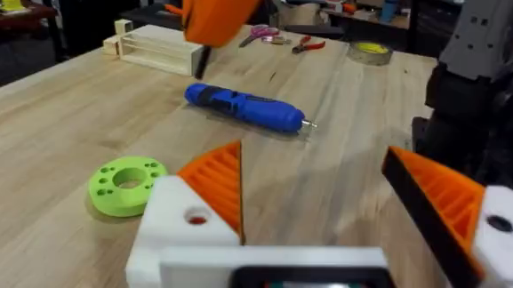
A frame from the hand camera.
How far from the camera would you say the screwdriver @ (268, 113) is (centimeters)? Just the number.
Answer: 49.7
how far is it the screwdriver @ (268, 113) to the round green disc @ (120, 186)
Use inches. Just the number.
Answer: 9.3
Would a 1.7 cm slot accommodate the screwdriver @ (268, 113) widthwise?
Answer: No
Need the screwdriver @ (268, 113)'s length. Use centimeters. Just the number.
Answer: 22.7
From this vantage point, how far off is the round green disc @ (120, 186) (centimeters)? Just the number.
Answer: 39.0
